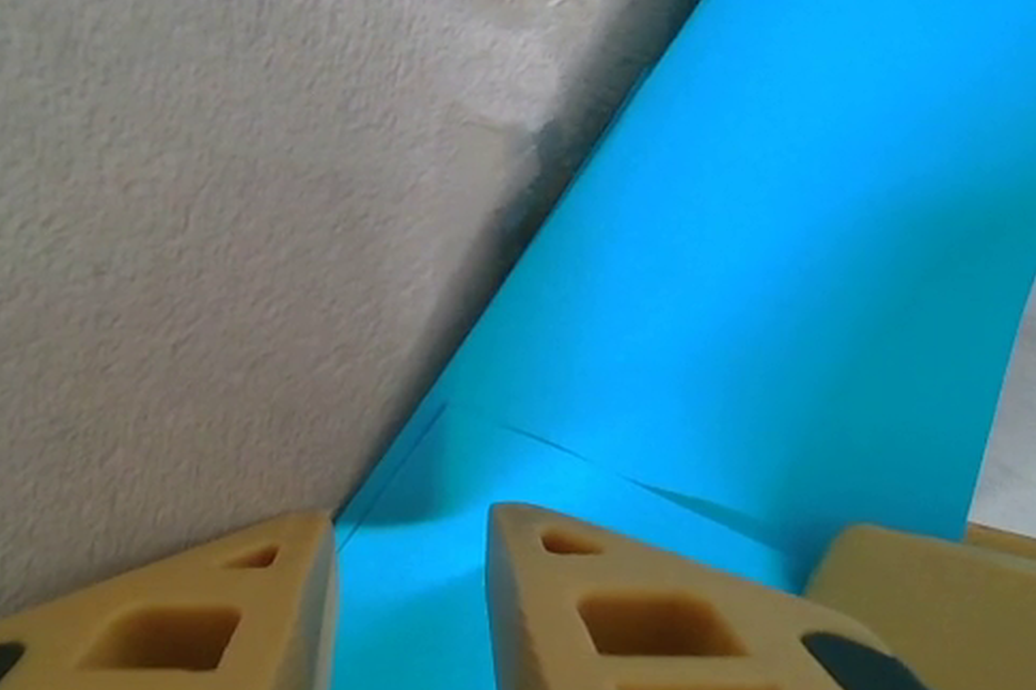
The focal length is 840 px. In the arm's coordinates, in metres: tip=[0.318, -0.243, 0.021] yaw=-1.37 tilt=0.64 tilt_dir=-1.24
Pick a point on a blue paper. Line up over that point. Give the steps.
Blue paper: pixel (746, 372)
Going straight down, the gripper lands at: (398, 538)
Gap right in the image ≈ 0.057 m
Gap up in the image ≈ 0.005 m
Image right, in the arm's axes = (cos(yaw), sin(yaw)) = (cos(-1.37), sin(-1.37)) = (0.199, -0.980)
Image up, in the arm's axes = (-sin(yaw), cos(yaw)) = (0.980, 0.199)
Move = gap right × image right + gap up × image up = 0.057 × (0.199, -0.980) + 0.005 × (0.980, 0.199) = (0.016, -0.055) m
Target = tip + move = (0.318, -0.243) + (0.016, -0.055) = (0.334, -0.298) m
Distance to move = √(0.016² + (-0.055)²) = 0.057 m
Already lined up (within 0.02 m)? 0.057 ≥ 0.02, so no
